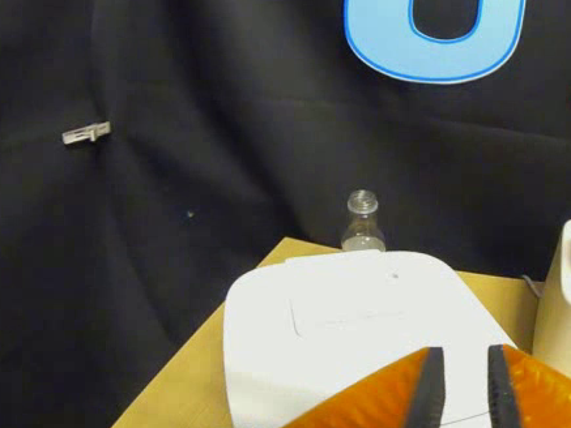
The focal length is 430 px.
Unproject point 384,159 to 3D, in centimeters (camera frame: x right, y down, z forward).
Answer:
(16.1, -10.0, 66.4)

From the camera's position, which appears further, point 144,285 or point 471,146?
point 144,285

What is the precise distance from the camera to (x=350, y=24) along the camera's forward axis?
0.59m

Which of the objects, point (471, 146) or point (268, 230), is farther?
point (268, 230)

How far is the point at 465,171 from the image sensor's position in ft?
2.00

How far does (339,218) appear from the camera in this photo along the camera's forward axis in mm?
749

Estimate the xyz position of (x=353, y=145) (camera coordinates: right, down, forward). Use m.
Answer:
(0.110, -0.127, 0.674)

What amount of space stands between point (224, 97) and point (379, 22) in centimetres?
30.8

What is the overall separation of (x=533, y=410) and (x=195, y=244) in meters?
0.90

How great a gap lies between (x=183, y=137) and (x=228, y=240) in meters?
0.26

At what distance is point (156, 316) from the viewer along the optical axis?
3.147ft

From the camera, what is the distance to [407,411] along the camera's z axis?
97 millimetres

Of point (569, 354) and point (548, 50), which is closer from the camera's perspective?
point (569, 354)

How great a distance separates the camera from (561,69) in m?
0.47

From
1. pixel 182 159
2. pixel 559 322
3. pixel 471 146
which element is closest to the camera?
pixel 559 322

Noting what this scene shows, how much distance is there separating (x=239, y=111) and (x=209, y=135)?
0.10 meters

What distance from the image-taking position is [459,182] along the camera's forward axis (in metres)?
0.62

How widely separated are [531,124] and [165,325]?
3.030 feet

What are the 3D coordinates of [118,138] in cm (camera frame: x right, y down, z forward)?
(-36.7, -15.5, 82.8)

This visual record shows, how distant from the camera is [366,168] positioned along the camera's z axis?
68.4 centimetres

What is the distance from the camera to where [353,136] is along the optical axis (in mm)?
667

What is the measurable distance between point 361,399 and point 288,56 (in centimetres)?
64.5

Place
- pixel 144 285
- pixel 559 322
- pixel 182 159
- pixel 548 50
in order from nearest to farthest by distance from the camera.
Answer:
1. pixel 559 322
2. pixel 548 50
3. pixel 182 159
4. pixel 144 285
